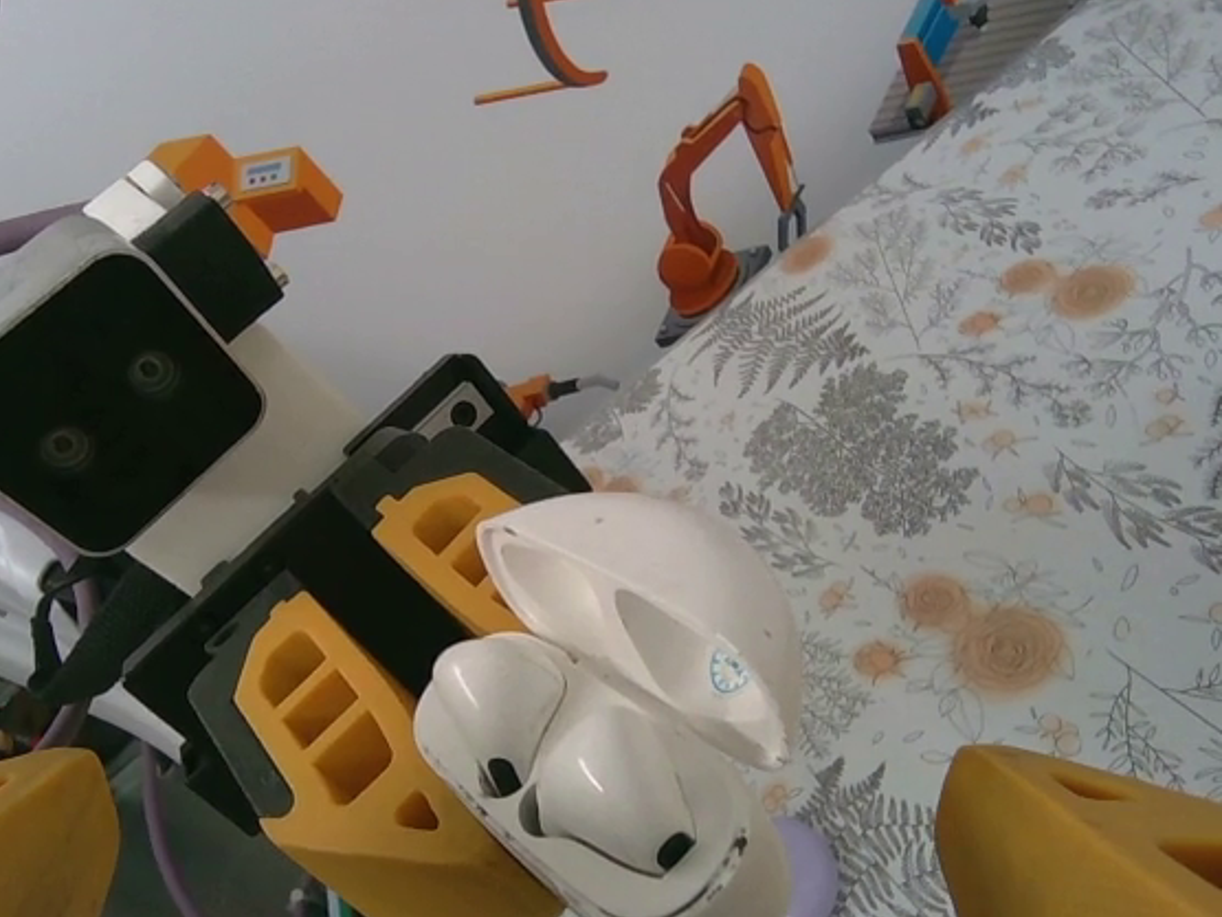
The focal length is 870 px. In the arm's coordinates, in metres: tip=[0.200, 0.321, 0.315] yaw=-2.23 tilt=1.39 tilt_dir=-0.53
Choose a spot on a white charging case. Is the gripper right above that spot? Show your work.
White charging case: at (658, 614)
Going straight down, the gripper lands at: (577, 829)
Offset right in the image ≈ 0.015 m
Offset up in the image ≈ 0.023 m
Image right, in the arm's axes = (cos(yaw), sin(yaw)) = (cos(-2.23), sin(-2.23)) = (-0.612, -0.790)
Image up, in the arm's axes = (-sin(yaw), cos(yaw)) = (0.790, -0.612)
Move = offset right · image right + offset up · image up = 0.015 · (-0.612, -0.790) + 0.023 · (0.790, -0.612) = (0.009, -0.026) m
Target = tip + move = (0.200, 0.321) + (0.009, -0.026) = (0.209, 0.295) m
Length of the move = √(0.009² + (-0.026)²) = 0.028 m
Lined up (within 0.02 m)? 0.028 ≥ 0.02, so no
